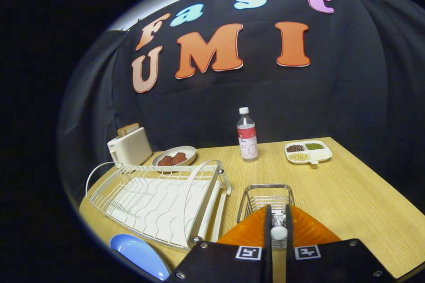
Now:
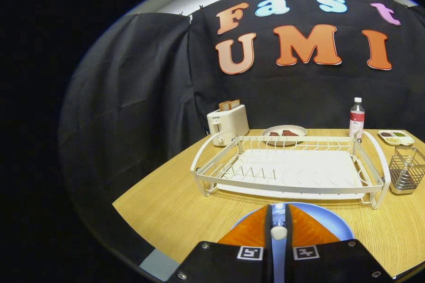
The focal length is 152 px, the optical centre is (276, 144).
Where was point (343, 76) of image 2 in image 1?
[248, 81]
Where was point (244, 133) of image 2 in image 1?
[142, 158]
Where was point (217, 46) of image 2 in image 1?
[133, 63]
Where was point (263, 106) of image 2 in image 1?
[169, 125]
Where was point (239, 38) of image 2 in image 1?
[149, 53]
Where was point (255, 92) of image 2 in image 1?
[162, 110]
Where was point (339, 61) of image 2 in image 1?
[240, 64]
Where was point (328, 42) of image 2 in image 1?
[230, 43]
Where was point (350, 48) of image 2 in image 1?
[257, 47]
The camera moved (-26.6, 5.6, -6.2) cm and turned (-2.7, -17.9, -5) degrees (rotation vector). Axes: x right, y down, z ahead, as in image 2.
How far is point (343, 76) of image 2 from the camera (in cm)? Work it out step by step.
Same point in image 1: (248, 81)
Lens distortion: too large to triangulate
Depth by eye ≈ 66.2 cm
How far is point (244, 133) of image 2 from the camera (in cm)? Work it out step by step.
Same point in image 1: (142, 158)
Lens distortion: too large to triangulate
Depth by eye ≈ 69.0 cm
